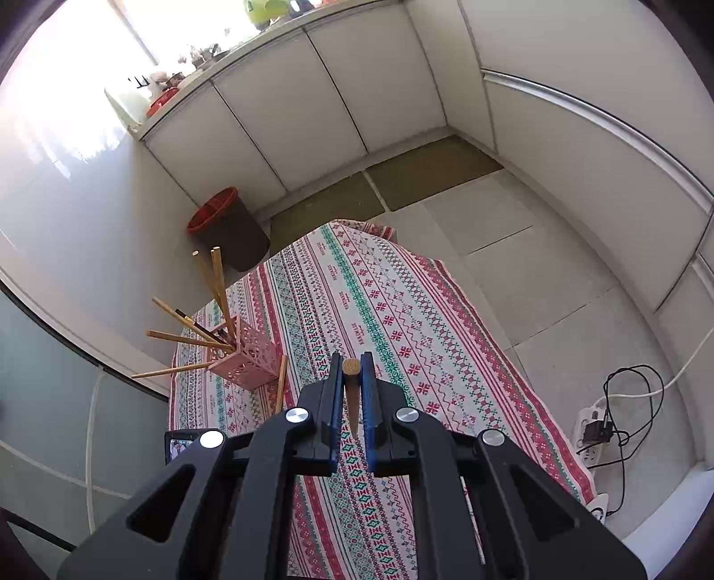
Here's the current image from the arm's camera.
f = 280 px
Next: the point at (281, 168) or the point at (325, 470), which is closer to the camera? point at (325, 470)
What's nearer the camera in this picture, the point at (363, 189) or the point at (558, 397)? point at (558, 397)
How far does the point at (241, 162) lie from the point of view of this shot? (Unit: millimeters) 1014
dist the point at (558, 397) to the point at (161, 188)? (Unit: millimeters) 1463
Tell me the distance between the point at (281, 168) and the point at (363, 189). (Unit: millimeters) 377
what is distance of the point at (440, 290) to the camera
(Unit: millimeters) 394
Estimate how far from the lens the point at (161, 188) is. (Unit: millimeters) 882
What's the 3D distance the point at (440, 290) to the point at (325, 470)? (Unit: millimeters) 361
